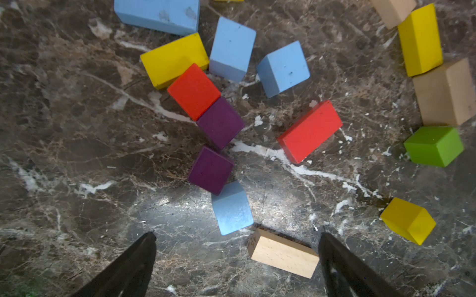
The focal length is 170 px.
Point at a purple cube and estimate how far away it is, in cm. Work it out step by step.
Pixel: (220, 122)
Edges: (208, 108), (233, 137)
Size in pixels = √((233 - 208)² + (137 - 108)²) = 38 px
Physical size ≈ 2.9 cm
Distance from the camera = focal length · physical size / size in pixels = 170 · 2.9 / 38 = 13.0 cm
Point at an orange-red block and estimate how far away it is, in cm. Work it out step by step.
Pixel: (319, 124)
Edges: (285, 153), (335, 110)
Size in pixels = √((335 - 285)² + (153 - 110)²) = 66 px
Physical size ≈ 6.3 cm
Distance from the camera = focal length · physical size / size in pixels = 170 · 6.3 / 66 = 16.2 cm
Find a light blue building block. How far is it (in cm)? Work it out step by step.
Pixel: (171, 16)
Edges: (119, 17), (198, 17)
Size in pixels = 198 - 119 = 79 px
Physical size ≈ 6.1 cm
Distance from the camera = focal length · physical size / size in pixels = 170 · 6.1 / 79 = 13.1 cm
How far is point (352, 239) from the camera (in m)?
0.20
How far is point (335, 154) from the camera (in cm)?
18.6
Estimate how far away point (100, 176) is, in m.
0.15
